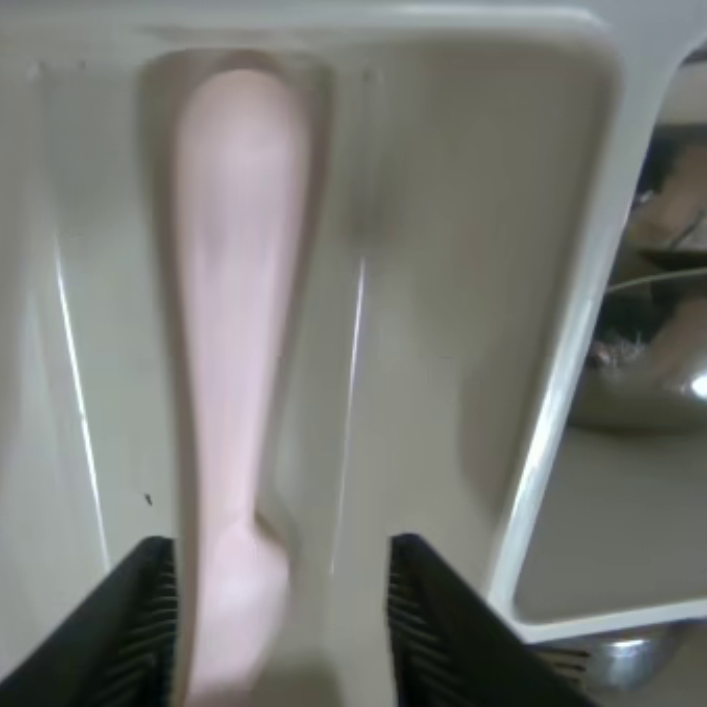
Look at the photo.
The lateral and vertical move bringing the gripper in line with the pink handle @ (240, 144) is 6mm left and 52mm up.
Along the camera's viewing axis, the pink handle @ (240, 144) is 105mm out.
